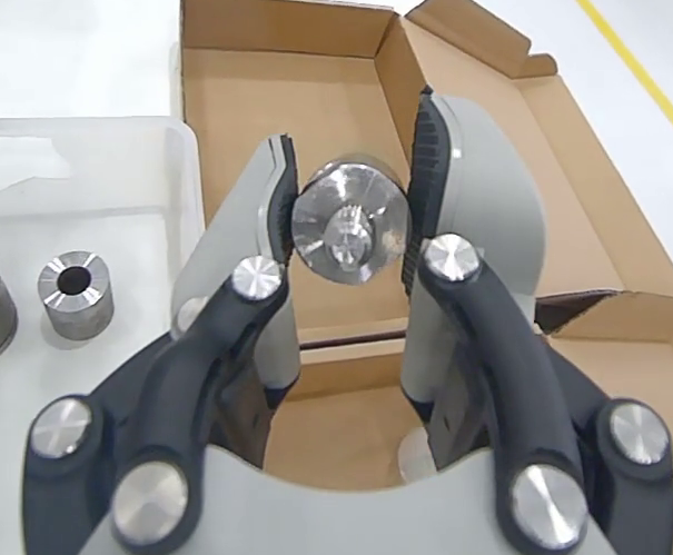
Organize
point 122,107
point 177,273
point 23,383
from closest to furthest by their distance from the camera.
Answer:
1. point 23,383
2. point 177,273
3. point 122,107

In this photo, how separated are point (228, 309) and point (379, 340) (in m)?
0.275

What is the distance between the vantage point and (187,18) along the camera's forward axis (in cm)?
46.5

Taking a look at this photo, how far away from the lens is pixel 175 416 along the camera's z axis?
0.248ft

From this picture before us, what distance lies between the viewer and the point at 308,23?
498 mm

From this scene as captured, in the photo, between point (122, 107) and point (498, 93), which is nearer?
point (122, 107)

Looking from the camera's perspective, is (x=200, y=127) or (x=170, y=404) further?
(x=200, y=127)

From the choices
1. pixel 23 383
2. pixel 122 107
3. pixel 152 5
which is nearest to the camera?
pixel 23 383

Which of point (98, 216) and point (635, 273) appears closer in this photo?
point (98, 216)

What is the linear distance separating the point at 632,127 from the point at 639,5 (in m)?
1.002

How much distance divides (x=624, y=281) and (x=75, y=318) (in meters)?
0.480

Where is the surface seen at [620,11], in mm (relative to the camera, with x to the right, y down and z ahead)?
(1236, -1125, 2030)

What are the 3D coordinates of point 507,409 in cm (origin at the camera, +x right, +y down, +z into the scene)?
(2.2, 1.7, 7.4)

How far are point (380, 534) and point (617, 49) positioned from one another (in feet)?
7.497

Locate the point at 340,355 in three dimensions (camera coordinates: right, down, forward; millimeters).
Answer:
(2, 46, 344)

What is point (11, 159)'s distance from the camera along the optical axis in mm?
339

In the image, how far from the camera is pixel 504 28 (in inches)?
21.77

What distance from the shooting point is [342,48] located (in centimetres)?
53.4

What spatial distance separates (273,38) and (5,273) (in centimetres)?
30.9

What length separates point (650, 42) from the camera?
6.470 ft

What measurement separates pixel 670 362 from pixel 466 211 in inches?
18.83

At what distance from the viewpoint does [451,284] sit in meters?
0.088

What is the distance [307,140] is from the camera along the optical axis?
486mm
